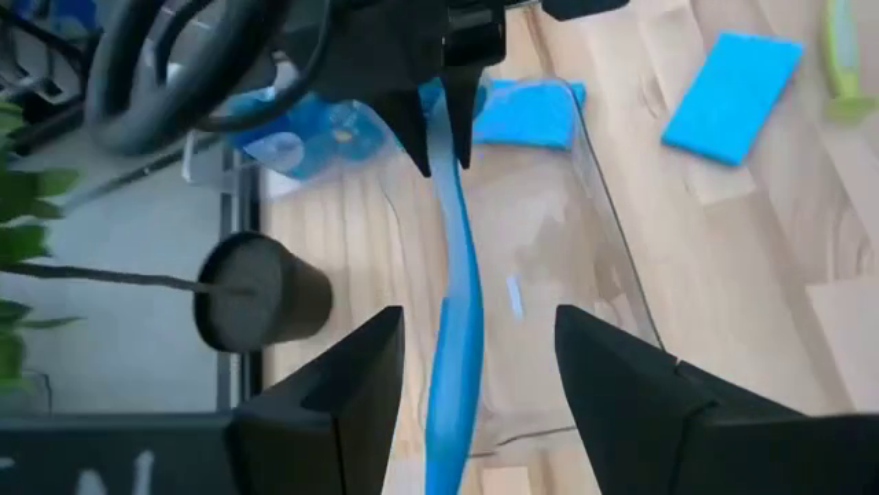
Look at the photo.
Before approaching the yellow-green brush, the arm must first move 29.0 cm right and 4.4 cm up.
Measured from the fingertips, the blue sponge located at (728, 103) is 36.0 cm away.
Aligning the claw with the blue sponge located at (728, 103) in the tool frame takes 22.0 cm right and 4.6 cm up.
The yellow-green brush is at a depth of 32.7 cm.
